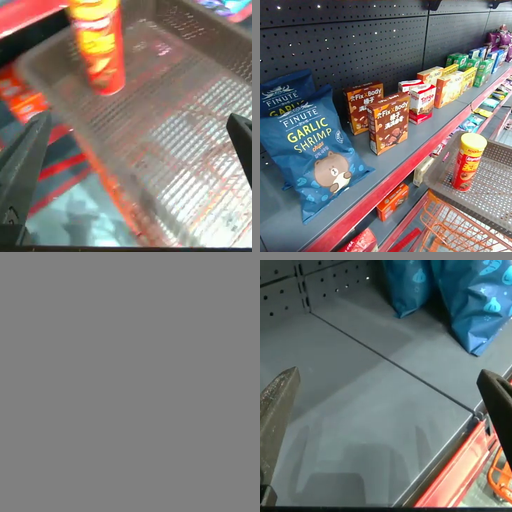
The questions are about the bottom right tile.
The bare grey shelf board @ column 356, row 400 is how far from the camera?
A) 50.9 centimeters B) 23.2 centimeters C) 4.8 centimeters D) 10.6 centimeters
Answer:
B
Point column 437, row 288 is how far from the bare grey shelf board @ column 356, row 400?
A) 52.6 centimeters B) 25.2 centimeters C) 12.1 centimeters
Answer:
B
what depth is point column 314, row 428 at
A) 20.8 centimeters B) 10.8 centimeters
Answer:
A
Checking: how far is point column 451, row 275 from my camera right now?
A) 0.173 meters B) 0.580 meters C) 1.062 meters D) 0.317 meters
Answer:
D
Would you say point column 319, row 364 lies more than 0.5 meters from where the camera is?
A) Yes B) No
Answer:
B
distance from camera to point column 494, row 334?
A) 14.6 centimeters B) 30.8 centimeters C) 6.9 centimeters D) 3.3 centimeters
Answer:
B
